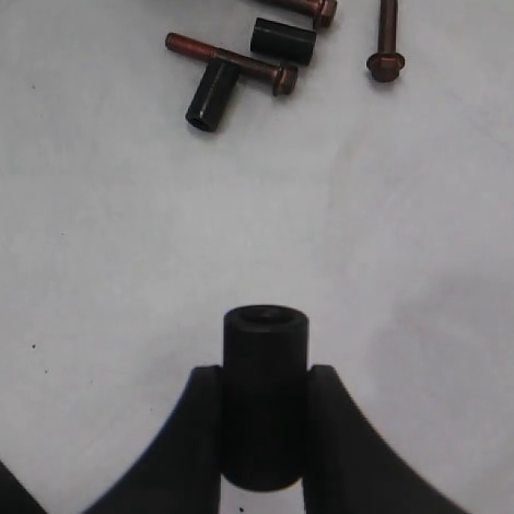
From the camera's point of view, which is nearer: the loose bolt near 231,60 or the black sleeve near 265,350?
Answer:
Between the loose bolt near 231,60 and the black sleeve near 265,350, the one more in the foreground is the black sleeve.
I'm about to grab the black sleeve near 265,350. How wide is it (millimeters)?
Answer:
Width-wise, the black sleeve near 265,350 comes in at 17 mm.
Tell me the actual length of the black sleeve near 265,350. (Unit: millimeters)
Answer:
A ruler laid along the black sleeve near 265,350 would read about 37 mm.
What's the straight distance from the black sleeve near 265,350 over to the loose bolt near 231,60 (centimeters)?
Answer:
Straight-line distance, the black sleeve near 265,350 to the loose bolt near 231,60: 21.6 cm.
